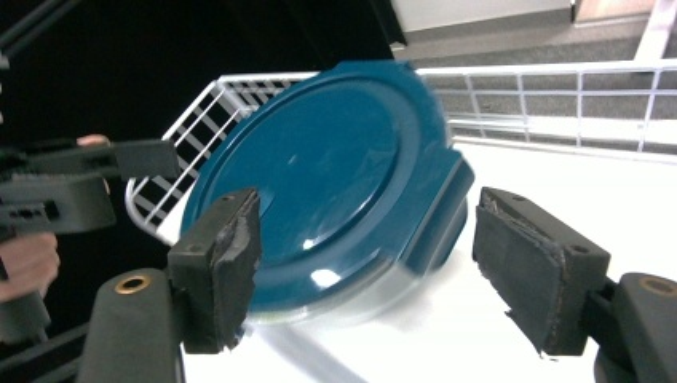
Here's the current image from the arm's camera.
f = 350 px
<question>hey which is further back, point [221, 31] or point [361, 193]</question>
<answer>Point [221, 31].</answer>
<question>Are the camera and point [157, 78] less than 56 centimeters apart?</question>
<answer>Nope.</answer>
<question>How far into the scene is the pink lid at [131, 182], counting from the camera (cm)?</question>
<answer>I don't see a pink lid.</answer>
<question>does the camera sit more than 40 centimeters from the lid at [320, 184]</question>
<answer>Nope.</answer>
